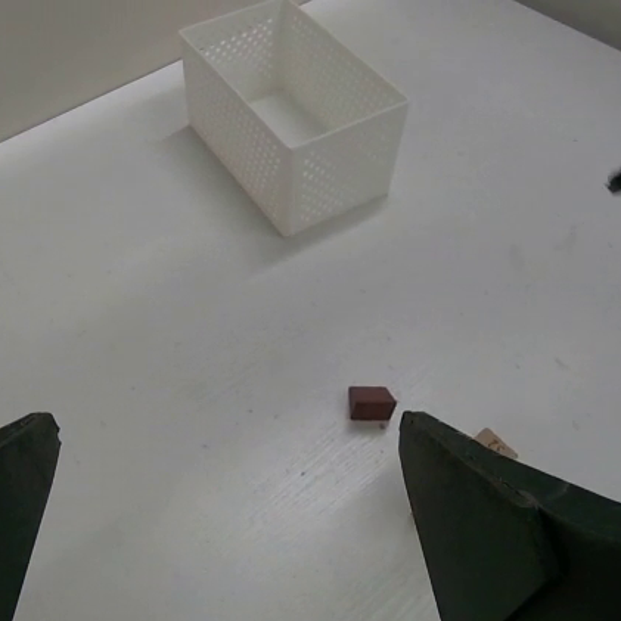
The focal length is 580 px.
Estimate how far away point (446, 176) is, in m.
0.57
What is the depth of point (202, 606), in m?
0.37
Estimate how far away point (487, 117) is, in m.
0.61
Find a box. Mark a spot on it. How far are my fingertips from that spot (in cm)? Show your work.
Where the fingertips would meet: pixel (223, 425), depth: about 14.9 cm
Box: pixel (294, 111), depth: about 61.9 cm
Ahead = object depth - fingertip depth = 61.9 - 14.9 = 47.0 cm
Right of the fingertips: about 5.8 cm
Down from the fingertips: about -28.6 cm
Straight-line distance = sqrt(ahead^2 + right^2 + down^2) = sqrt(47.0^2 + 5.8^2 + (-28.6)^2) = 55.3 cm
